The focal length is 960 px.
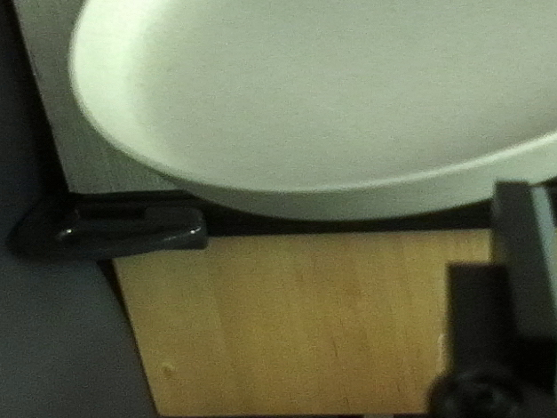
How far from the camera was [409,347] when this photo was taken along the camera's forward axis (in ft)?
1.83

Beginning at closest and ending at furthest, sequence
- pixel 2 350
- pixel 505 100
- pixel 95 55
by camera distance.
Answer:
pixel 505 100
pixel 95 55
pixel 2 350

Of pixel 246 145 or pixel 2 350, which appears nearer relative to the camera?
pixel 246 145

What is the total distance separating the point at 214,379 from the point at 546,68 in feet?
1.23

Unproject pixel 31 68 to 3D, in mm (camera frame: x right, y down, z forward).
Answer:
(-130, -75, 541)

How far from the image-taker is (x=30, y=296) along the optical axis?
542 millimetres

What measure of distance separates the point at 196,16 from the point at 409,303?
24.3 cm

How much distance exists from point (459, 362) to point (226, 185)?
0.489 ft

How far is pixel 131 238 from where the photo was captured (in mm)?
526

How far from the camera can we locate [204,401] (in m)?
0.62

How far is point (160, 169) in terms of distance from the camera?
0.27 m

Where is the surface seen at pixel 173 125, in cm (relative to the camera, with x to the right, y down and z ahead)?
(-3.2, -2.6, 31.2)

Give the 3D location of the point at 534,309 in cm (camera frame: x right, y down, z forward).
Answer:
(3.0, 1.2, 11.0)

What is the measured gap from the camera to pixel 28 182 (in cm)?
55.3

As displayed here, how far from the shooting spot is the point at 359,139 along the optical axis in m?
0.28

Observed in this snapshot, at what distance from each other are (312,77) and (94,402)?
1.078ft

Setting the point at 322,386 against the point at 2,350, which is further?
the point at 322,386

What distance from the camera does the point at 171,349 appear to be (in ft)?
1.98

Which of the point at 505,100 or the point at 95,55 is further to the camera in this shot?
the point at 95,55

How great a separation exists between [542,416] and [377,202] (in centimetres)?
14.3

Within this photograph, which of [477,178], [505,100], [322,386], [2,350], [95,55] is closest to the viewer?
[477,178]

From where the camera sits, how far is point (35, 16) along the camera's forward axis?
518 millimetres

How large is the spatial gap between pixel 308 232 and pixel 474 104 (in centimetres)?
25.7
